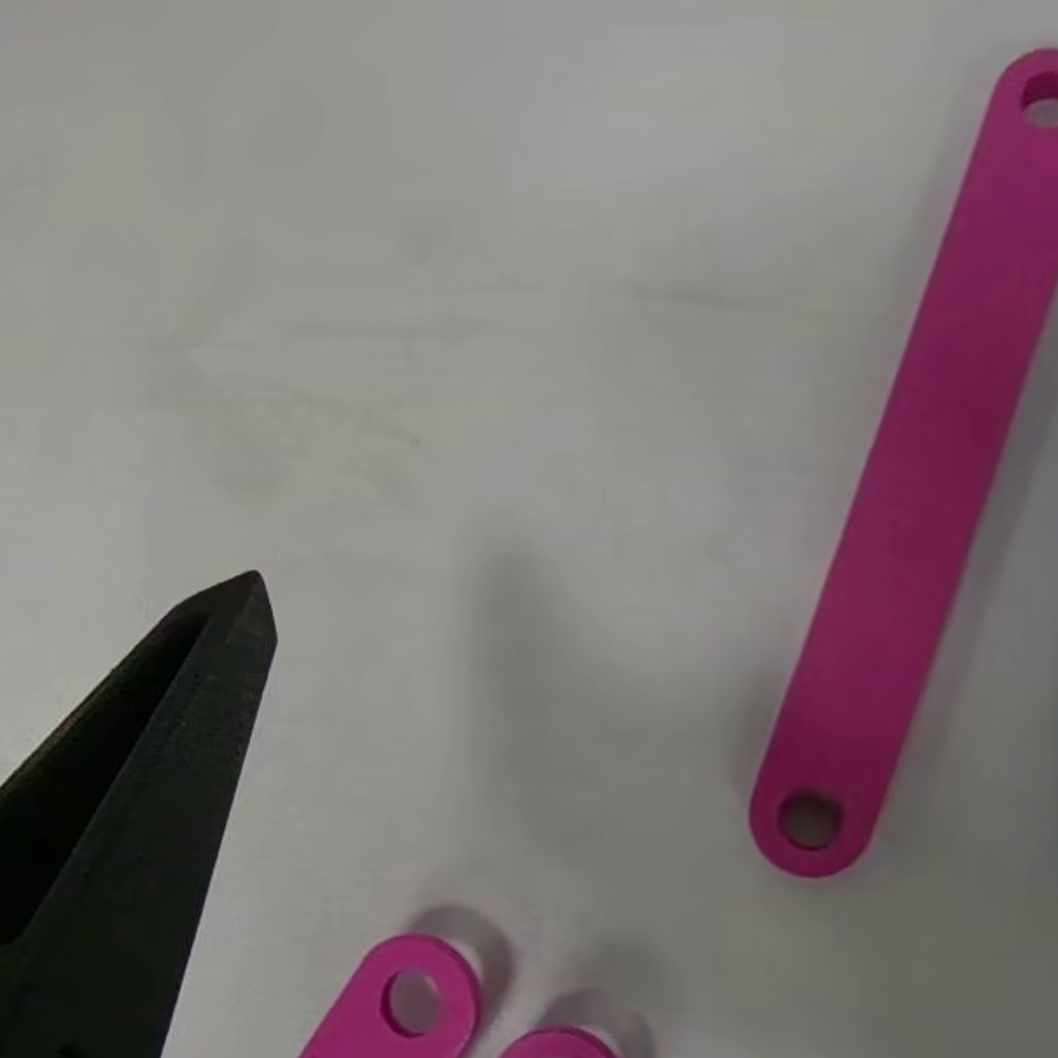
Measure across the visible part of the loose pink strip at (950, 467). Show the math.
Physical size ≈ 1.8 cm
Edges: (873, 442), (992, 482)
Size in the image = √((992 - 873)² + (482 - 442)²) = 126 px
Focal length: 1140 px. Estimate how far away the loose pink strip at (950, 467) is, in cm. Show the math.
Distance from the camera = focal length · physical size / size in the image = 1140 · 1.8 / 126 = 16.3 cm
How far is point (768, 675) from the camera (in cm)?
17.2
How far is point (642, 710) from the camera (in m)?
0.175
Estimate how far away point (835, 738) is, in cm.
16.1
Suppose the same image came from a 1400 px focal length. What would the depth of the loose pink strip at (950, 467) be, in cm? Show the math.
Distance from the camera = focal length · physical size / size in the image = 1400 · 1.8 / 126 = 20.0 cm
